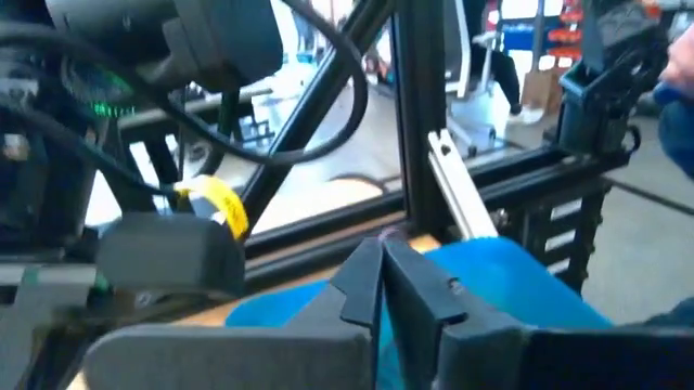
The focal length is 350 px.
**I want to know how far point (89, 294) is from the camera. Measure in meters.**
0.121 m

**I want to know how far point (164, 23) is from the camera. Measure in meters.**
0.124 m

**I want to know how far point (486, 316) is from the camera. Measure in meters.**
0.061 m

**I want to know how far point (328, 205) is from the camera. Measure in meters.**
0.436 m

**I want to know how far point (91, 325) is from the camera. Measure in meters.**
0.134 m

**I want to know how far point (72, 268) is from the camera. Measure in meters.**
0.123 m

